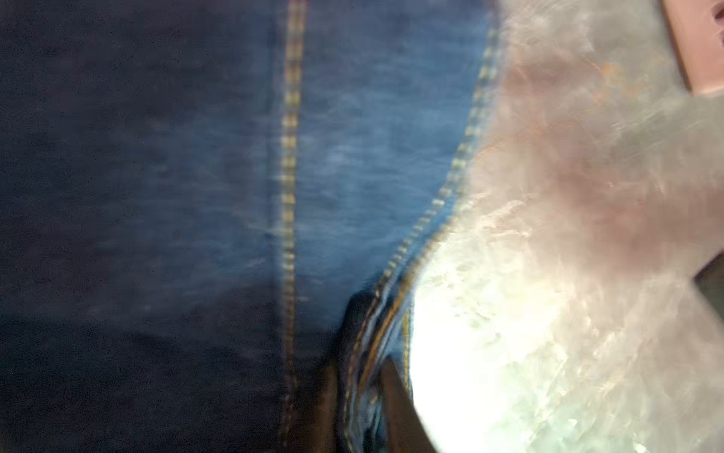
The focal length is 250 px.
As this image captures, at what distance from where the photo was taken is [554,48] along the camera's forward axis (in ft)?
0.492

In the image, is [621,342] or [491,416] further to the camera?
[621,342]

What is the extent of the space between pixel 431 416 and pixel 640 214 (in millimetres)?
182

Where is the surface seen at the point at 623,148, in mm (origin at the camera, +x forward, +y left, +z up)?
(164, -171, 46)

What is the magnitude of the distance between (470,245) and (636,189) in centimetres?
13.3

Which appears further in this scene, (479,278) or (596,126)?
(596,126)

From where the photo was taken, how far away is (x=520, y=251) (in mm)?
141

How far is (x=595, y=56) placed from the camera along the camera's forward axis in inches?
6.25

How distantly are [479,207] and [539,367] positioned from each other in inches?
3.67

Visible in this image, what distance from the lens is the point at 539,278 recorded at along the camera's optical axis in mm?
145

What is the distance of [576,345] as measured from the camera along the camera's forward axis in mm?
151

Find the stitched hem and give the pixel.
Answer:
(443, 196)

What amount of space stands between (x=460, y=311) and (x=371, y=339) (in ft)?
0.194

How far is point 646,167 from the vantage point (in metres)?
0.169

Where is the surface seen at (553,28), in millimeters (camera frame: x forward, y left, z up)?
(150, -115, 108)

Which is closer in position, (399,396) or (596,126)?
(399,396)

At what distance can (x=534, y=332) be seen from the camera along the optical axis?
14.3 centimetres

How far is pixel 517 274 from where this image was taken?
141mm
